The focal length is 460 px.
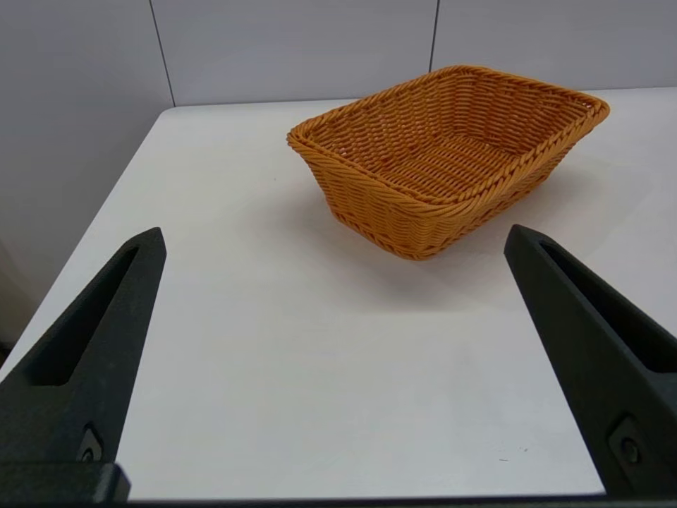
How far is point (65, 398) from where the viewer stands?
2.67 inches

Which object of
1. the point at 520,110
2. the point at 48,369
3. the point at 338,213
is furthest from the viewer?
the point at 520,110

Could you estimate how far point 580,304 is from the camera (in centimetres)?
9.5

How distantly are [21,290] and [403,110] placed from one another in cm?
86.5

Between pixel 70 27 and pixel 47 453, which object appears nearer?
pixel 47 453

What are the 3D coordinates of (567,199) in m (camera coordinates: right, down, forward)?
(0.243, -0.058, 0.500)

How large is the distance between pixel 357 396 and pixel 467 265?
6.78 inches

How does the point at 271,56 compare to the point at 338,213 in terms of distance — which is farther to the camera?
the point at 271,56

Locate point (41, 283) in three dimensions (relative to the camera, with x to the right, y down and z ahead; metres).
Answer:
(-0.610, 0.062, 0.891)

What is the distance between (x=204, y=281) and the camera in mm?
399

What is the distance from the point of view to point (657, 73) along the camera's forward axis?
723mm

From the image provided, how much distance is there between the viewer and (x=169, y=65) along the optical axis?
65.0 cm

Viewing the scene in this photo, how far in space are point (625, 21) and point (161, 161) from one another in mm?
673

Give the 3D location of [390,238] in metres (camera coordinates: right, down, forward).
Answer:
(0.046, -0.014, 0.413)

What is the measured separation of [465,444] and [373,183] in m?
0.195

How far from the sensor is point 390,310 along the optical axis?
1.239 feet

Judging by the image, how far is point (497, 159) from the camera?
539mm

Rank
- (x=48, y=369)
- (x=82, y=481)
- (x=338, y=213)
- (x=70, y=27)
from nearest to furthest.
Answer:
(x=82, y=481), (x=48, y=369), (x=338, y=213), (x=70, y=27)

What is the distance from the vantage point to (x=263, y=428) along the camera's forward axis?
0.967 ft

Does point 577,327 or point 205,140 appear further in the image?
point 205,140

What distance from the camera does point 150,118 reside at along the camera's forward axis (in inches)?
27.39

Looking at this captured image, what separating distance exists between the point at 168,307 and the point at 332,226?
17.9 cm

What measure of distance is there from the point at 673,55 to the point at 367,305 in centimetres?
66.4
